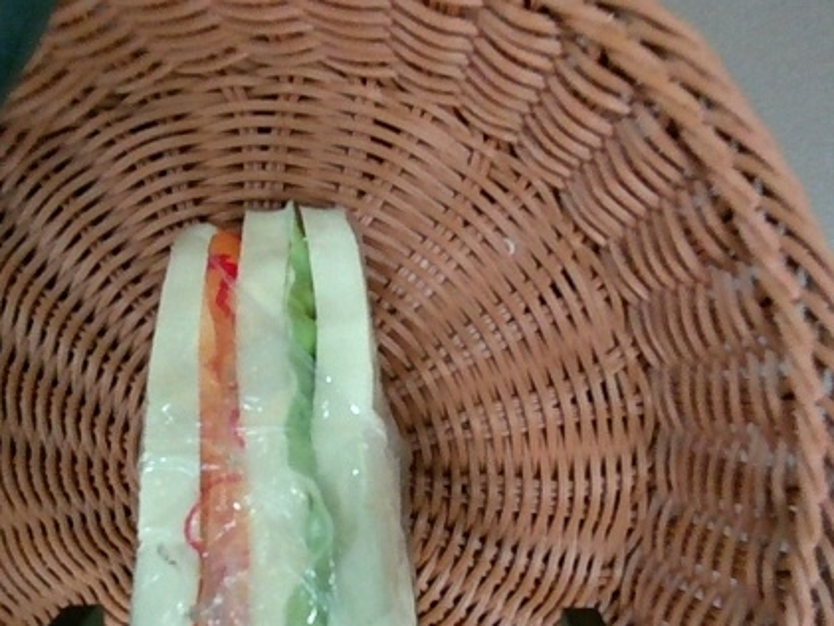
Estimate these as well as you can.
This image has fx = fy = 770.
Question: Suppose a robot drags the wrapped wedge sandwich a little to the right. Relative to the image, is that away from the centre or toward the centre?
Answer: Toward the centre.

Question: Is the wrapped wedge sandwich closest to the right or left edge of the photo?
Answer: Left.

